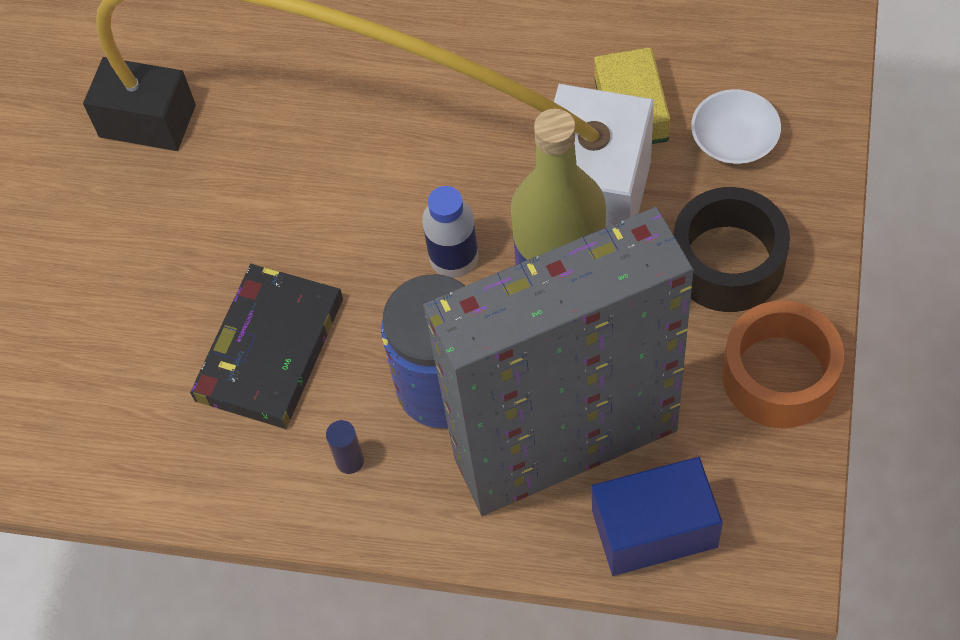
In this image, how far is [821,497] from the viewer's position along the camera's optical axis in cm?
139.4

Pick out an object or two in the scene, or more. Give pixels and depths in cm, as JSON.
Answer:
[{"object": "box", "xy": [563, 359], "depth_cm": 121.3}]

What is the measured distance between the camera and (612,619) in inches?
81.72

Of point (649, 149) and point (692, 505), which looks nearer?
point (692, 505)

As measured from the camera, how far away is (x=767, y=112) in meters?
1.555

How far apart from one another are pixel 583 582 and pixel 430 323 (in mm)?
310

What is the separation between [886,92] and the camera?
2414 mm

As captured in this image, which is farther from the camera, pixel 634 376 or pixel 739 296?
pixel 739 296

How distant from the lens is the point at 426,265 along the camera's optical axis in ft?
4.996

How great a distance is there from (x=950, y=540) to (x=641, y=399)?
91.3cm

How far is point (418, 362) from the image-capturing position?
1.336 meters

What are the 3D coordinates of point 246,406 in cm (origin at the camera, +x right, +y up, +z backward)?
(-20.3, -7.5, -144.5)

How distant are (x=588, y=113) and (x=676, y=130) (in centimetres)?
14.3

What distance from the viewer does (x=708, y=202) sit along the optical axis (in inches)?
58.21

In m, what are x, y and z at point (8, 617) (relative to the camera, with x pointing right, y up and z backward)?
(-0.605, -0.382, -2.129)

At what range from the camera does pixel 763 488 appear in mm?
1401

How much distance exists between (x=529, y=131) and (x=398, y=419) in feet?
1.051

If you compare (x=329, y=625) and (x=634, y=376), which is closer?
(x=634, y=376)
